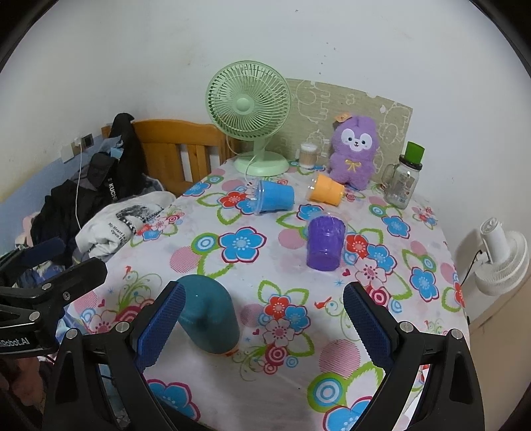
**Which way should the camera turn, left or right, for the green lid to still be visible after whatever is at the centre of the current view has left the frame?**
Right.

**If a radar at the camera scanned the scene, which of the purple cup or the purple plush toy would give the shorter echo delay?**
The purple cup.

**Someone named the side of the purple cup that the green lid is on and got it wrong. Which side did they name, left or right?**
Left.

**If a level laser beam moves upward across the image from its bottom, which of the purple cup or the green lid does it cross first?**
The purple cup.

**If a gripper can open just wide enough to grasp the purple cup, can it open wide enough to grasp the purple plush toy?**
No.

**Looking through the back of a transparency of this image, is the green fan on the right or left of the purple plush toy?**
Right.

